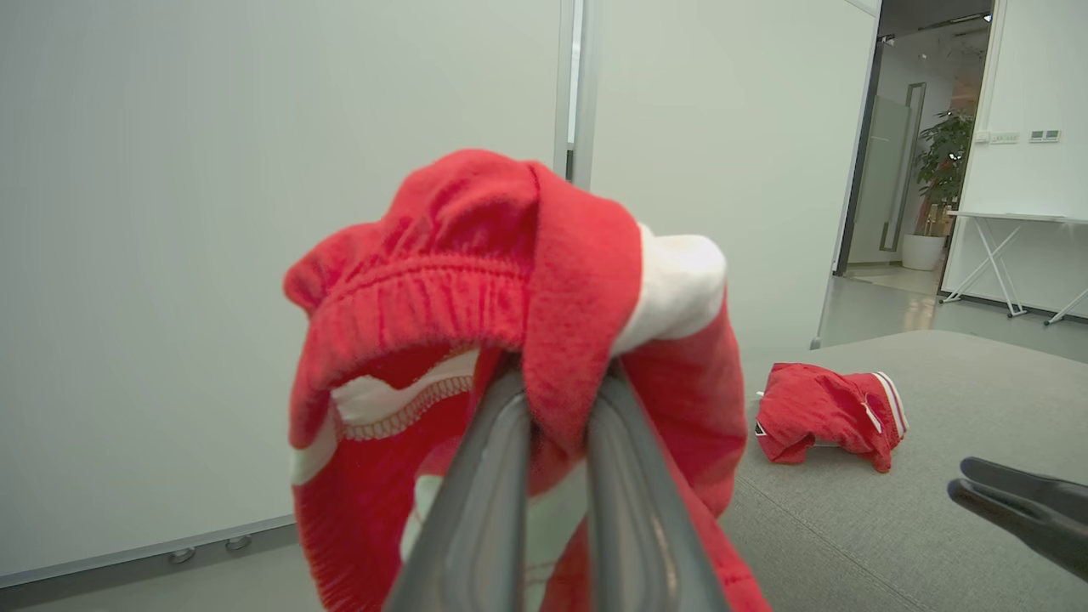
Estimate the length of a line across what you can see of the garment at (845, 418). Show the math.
Actual size ≈ 16.9 cm
Edges: (759, 409), (908, 426)
Size in pixels = √((908 - 759)² + (426 - 409)²) = 150 px
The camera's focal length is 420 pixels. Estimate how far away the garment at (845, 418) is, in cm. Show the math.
Distance from the camera = focal length · actual size / size in pixels = 420 · 16.9 / 150 = 47.3 cm
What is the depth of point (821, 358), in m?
0.819
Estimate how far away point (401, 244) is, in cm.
8.3
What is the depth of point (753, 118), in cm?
104.6
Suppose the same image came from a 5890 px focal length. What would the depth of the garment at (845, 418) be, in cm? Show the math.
Distance from the camera = focal length · actual size / size in pixels = 5890 · 16.9 / 150 = 663.6 cm
